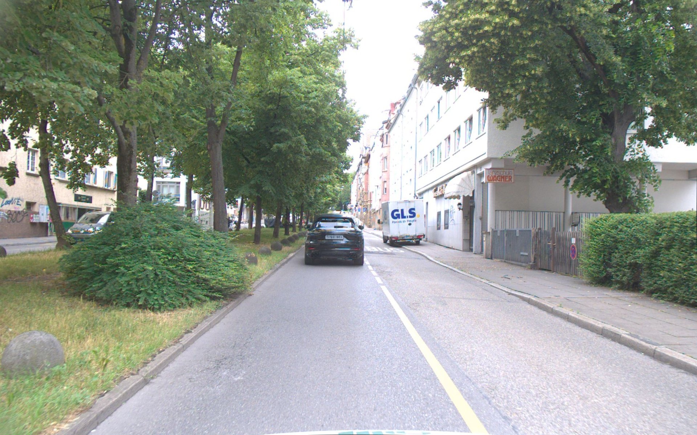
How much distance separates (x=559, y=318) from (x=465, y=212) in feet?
67.0

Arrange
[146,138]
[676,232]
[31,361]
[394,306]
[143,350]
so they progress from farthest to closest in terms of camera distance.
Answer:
[146,138]
[676,232]
[394,306]
[143,350]
[31,361]

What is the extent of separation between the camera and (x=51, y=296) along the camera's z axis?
8527 millimetres

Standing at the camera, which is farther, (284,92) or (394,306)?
(284,92)

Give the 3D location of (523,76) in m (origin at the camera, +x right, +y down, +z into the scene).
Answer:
(4.79, -3.70, 16.57)

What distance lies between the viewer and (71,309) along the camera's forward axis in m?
7.75

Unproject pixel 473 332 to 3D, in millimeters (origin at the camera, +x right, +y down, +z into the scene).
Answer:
(1639, 1557, 8072)

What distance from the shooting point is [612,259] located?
14.1 meters

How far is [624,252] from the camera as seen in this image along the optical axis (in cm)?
1330

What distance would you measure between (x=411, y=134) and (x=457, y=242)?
25.3 m

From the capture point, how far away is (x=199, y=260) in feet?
29.7

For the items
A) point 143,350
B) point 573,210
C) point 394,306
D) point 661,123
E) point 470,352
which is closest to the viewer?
point 143,350

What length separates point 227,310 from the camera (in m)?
9.08

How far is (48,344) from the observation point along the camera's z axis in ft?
16.3

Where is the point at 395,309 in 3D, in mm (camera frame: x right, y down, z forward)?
(703, 1560, 10057)

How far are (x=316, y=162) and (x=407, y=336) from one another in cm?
2008

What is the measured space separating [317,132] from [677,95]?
14742 mm

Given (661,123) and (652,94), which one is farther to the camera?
(661,123)

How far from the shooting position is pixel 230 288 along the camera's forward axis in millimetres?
9545

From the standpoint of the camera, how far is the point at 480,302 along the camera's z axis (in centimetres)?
1166

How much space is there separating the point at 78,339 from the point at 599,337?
6791 millimetres

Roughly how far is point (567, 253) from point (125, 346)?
1444cm

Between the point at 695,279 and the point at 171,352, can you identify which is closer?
the point at 171,352
